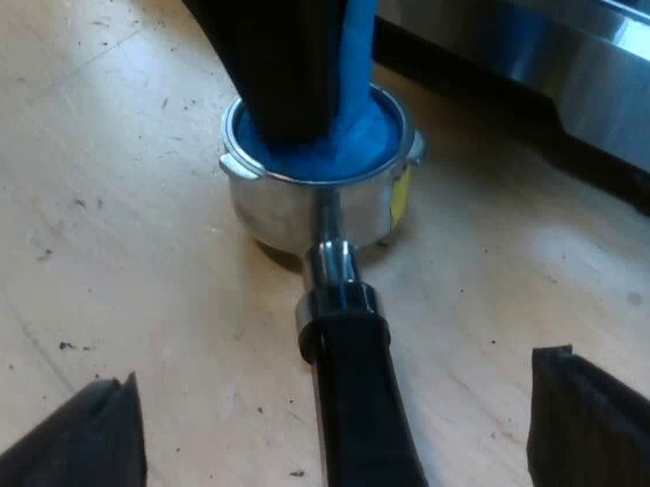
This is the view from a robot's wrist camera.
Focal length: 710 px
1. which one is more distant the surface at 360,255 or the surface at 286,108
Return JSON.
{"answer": "surface at 360,255"}
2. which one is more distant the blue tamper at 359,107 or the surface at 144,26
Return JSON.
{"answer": "surface at 144,26"}
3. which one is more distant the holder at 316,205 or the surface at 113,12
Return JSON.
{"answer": "surface at 113,12"}
